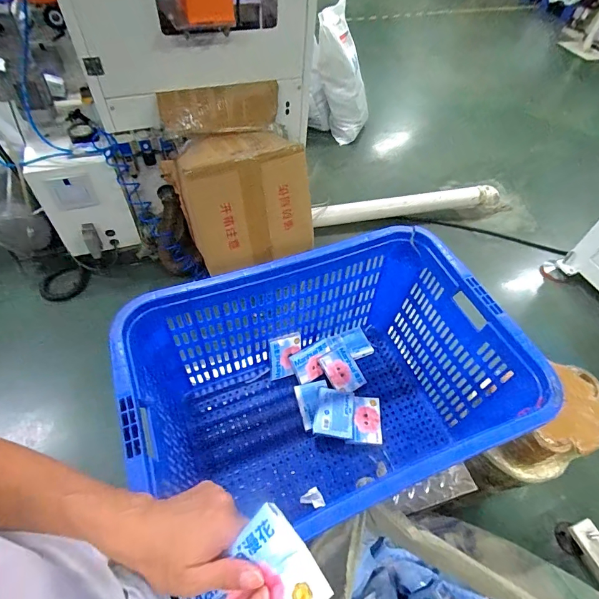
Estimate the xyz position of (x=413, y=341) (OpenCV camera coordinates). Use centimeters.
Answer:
(33.3, 12.2, 109.4)

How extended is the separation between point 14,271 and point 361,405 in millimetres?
2364

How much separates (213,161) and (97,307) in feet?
3.92

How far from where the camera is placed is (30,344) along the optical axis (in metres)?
2.26

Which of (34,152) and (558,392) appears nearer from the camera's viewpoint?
(558,392)

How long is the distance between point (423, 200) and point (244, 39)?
154.0cm

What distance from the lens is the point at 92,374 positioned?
7.587ft

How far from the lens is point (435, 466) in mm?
574

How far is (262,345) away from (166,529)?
2.305 feet

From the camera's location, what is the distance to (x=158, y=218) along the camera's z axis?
214.5 centimetres

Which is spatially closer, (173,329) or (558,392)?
(558,392)

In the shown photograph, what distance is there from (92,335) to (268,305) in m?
1.85

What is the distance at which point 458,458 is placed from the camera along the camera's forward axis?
58.9 centimetres

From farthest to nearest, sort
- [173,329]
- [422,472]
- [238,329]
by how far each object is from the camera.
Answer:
[238,329] → [173,329] → [422,472]

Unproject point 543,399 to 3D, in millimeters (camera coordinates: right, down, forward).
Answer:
(444, 181, 683)

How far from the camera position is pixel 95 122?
2.00 m

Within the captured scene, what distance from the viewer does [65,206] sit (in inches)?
79.34

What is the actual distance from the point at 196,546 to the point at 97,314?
2270mm

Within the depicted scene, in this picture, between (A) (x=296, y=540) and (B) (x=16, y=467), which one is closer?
(A) (x=296, y=540)

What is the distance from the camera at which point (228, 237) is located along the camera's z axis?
75.01 inches

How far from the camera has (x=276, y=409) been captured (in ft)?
3.38

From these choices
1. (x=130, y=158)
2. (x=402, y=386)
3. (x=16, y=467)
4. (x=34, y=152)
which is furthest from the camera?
(x=34, y=152)

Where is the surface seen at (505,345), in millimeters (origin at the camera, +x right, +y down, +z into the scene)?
(431, 96, 786)
